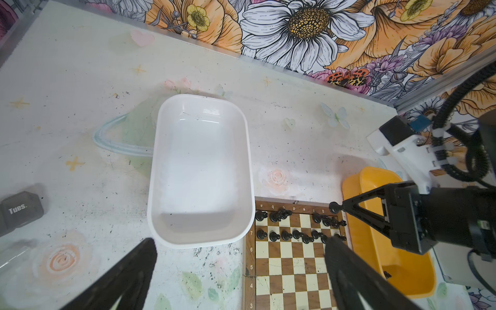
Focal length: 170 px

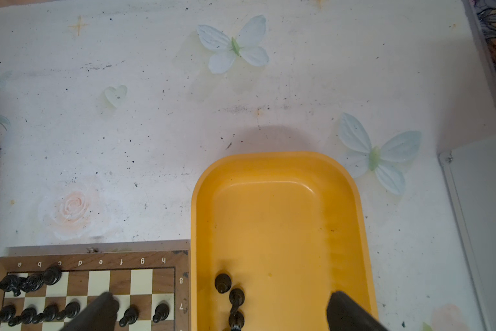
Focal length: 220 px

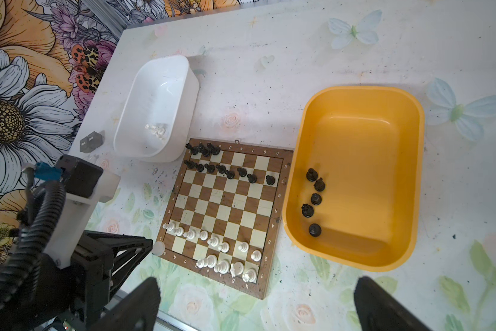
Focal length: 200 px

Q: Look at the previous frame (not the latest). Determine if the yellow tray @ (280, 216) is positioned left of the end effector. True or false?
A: false
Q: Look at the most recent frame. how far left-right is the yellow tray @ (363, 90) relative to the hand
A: 16.9 centimetres to the right
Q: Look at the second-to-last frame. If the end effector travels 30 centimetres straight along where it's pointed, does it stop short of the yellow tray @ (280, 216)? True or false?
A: false
